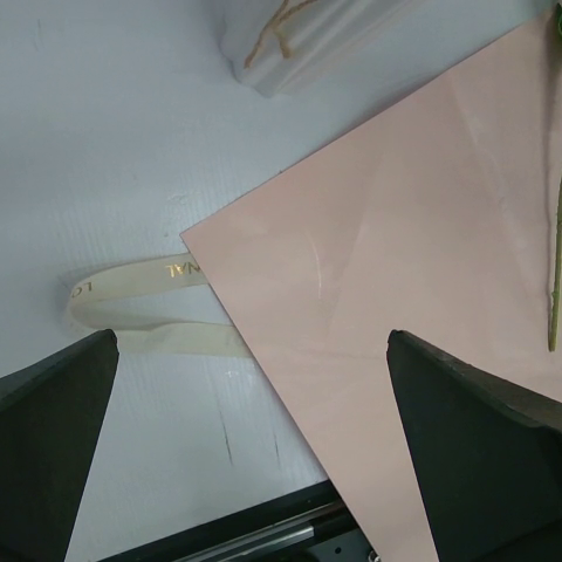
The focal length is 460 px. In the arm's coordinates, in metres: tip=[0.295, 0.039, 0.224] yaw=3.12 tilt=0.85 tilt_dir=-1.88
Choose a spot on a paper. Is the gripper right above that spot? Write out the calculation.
Paper: at (410, 227)
Spot straight below the gripper: (169, 289)
Gap right in the image ≈ 0.206 m
Gap up in the image ≈ 0.049 m
Image right, in the arm's axes = (cos(yaw), sin(yaw)) = (cos(3.12), sin(3.12)) = (-1.000, 0.022)
Image up, in the arm's axes = (-sin(yaw), cos(yaw)) = (-0.022, -1.000)
Move = gap right × image right + gap up × image up = 0.206 × (-1.000, 0.022) + 0.049 × (-0.022, -1.000) = (-0.207, -0.044) m
Target = tip + move = (0.295, 0.039) + (-0.207, -0.044) = (0.088, -0.005) m
Distance to move = √((-0.207)² + (-0.044)²) = 0.212 m
Lined up (within 0.02 m)? 0.212 ≥ 0.02, so no
